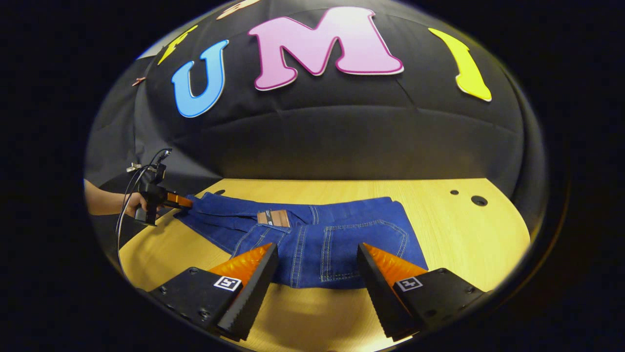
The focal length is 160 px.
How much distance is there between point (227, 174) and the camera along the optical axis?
1.901 feet

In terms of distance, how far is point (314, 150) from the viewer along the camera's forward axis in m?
0.415

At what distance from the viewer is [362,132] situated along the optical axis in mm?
346

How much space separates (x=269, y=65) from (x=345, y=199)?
0.439 m

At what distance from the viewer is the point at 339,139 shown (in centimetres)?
37.3

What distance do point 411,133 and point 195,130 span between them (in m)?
0.710

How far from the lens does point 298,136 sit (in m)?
0.397

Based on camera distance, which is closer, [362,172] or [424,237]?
[424,237]

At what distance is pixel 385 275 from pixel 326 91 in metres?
0.376

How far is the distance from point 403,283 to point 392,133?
13.91 inches

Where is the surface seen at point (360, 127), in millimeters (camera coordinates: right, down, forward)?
(110, -139, 339)

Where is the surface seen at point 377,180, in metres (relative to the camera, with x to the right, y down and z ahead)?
(0.186, 0.003, 0.430)

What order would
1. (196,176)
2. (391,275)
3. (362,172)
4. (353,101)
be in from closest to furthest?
(391,275) → (353,101) → (362,172) → (196,176)

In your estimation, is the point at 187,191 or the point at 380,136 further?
the point at 187,191

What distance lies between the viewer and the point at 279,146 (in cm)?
43.3

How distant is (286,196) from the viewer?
1.463 feet

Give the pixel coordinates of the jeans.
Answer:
[312, 234]

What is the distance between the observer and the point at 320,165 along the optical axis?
446mm
